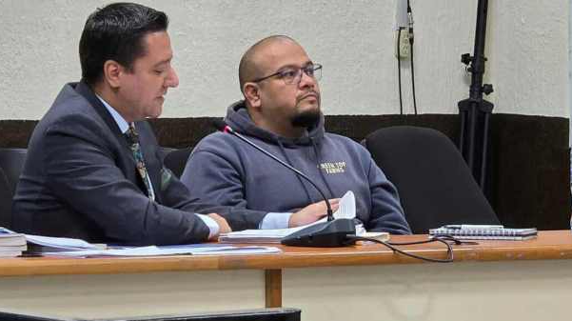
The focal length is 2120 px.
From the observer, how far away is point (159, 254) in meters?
3.78

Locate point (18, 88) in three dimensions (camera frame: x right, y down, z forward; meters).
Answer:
(-0.88, -0.24, 6.99)

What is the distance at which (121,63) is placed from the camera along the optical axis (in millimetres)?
4979

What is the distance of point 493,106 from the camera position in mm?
8215

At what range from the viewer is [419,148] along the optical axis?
20.5 feet

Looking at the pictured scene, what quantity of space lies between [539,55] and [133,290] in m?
4.53

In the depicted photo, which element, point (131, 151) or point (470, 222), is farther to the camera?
point (470, 222)

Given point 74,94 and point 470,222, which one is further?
point 470,222

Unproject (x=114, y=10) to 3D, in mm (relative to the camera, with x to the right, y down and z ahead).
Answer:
(-405, -356, 5006)

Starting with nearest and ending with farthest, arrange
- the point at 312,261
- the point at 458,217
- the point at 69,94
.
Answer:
the point at 312,261
the point at 69,94
the point at 458,217

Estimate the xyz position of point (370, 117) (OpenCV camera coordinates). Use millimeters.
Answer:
(320, -162, 7984)

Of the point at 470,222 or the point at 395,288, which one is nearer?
the point at 395,288

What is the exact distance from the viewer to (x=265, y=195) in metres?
5.75

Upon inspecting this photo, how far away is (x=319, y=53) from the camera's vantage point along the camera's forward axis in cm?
784

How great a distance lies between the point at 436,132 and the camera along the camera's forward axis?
6.45m

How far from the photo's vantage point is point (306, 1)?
7.78m

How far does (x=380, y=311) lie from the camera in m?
3.98

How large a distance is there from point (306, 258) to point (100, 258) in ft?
1.35

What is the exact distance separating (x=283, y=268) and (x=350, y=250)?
243mm

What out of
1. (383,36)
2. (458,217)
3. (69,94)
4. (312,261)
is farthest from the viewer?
(383,36)

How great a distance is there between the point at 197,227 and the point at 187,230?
4 cm

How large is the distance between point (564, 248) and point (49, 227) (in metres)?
1.19

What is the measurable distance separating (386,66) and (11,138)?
174cm
